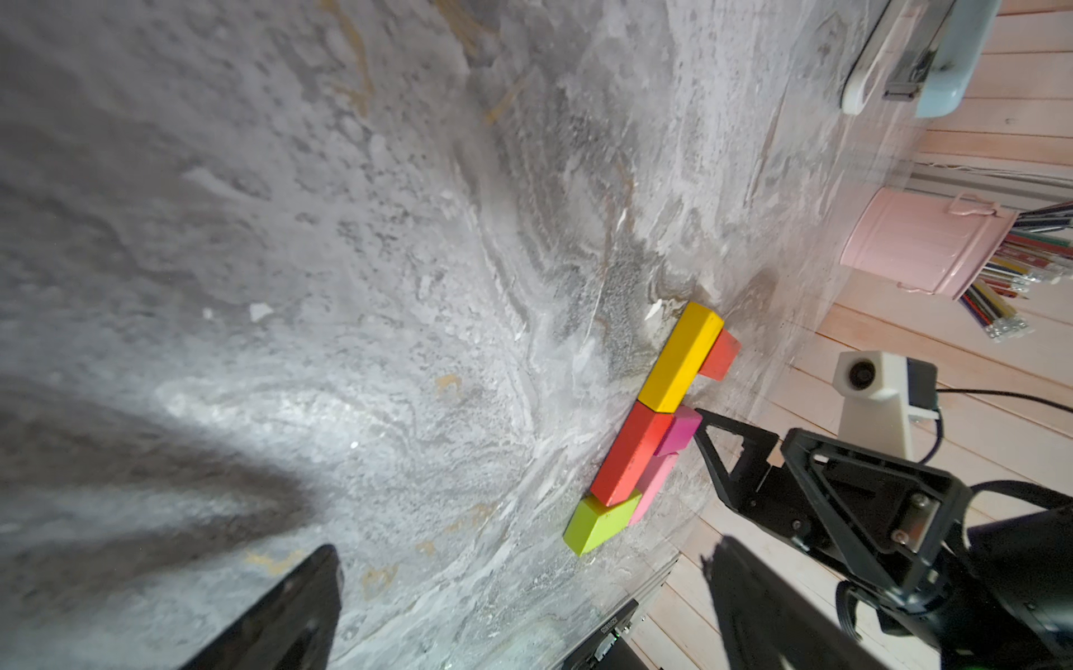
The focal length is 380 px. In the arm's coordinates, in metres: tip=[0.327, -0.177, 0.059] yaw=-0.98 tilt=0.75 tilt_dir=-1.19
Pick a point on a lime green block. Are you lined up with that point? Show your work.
Lime green block: at (598, 522)
Spot straight below the gripper: (437, 451)
Offset right in the picture ≈ 0.082 m
Offset up in the picture ≈ -0.113 m
Picture right, in the arm's axes = (cos(yaw), sin(yaw)) = (cos(-0.98), sin(-0.98)) = (0.557, -0.830)
Picture up, in the arm's axes = (-sin(yaw), cos(yaw)) = (0.830, 0.557)
Move = offset right × picture right + offset up × picture up = 0.082 × (0.557, -0.830) + (-0.113) × (0.830, 0.557) = (-0.048, -0.131) m
Goal = tip + move = (0.327, -0.177) + (-0.048, -0.131) = (0.279, -0.308) m
Distance to move = √((-0.048)² + (-0.131)²) = 0.140 m
Lined up (within 0.02 m)? 0.140 ≥ 0.02, so no
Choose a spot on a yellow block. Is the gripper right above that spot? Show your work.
Yellow block: at (694, 333)
Spot straight below the gripper: (437, 451)
Offset right in the picture ≈ 0.146 m
Offset up in the picture ≈ -0.016 m, after correcting for the viewing angle (in raw pixels, the point is above the landing spot)
Picture right, in the arm's axes = (cos(yaw), sin(yaw)) = (cos(-0.98), sin(-0.98)) = (0.557, -0.830)
Picture up, in the arm's axes = (-sin(yaw), cos(yaw)) = (0.830, 0.557)
Move = offset right × picture right + offset up × picture up = 0.146 × (0.557, -0.830) + (-0.016) × (0.830, 0.557) = (0.068, -0.130) m
Goal = tip + move = (0.327, -0.177) + (0.068, -0.130) = (0.395, -0.307) m
Distance to move = √(0.068² + (-0.130)²) = 0.147 m
Lined up (within 0.02 m)? 0.147 ≥ 0.02, so no
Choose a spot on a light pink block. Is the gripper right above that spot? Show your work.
Light pink block: at (661, 464)
Spot straight below the gripper: (437, 451)
Offset right in the picture ≈ 0.145 m
Offset up in the picture ≈ -0.114 m
Picture right, in the arm's axes = (cos(yaw), sin(yaw)) = (cos(-0.98), sin(-0.98)) = (0.557, -0.830)
Picture up, in the arm's axes = (-sin(yaw), cos(yaw)) = (0.830, 0.557)
Move = offset right × picture right + offset up × picture up = 0.145 × (0.557, -0.830) + (-0.114) × (0.830, 0.557) = (-0.014, -0.184) m
Goal = tip + move = (0.327, -0.177) + (-0.014, -0.184) = (0.313, -0.361) m
Distance to move = √((-0.014)² + (-0.184)²) = 0.185 m
Lined up (within 0.02 m)? 0.185 ≥ 0.02, so no
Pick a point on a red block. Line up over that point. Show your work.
Red block: at (646, 424)
Spot straight below the gripper: (437, 451)
Offset right in the picture ≈ 0.117 m
Offset up in the picture ≈ -0.061 m, after correcting for the viewing angle (in raw pixels, the point is above the landing spot)
Picture right, in the arm's axes = (cos(yaw), sin(yaw)) = (cos(-0.98), sin(-0.98)) = (0.557, -0.830)
Picture up, in the arm's axes = (-sin(yaw), cos(yaw)) = (0.830, 0.557)
Move = offset right × picture right + offset up × picture up = 0.117 × (0.557, -0.830) + (-0.061) × (0.830, 0.557) = (0.015, -0.131) m
Goal = tip + move = (0.327, -0.177) + (0.015, -0.131) = (0.342, -0.308) m
Distance to move = √(0.015² + (-0.131)²) = 0.132 m
Lined up before moving (within 0.02 m)? 0.132 ≥ 0.02, so no
